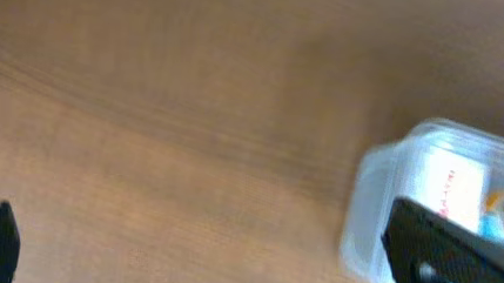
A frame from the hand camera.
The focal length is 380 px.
Say the depth of the container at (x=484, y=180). In cm, please.
=> ~31.4 cm
You're trying to reach the container. Move left or right?
=> right
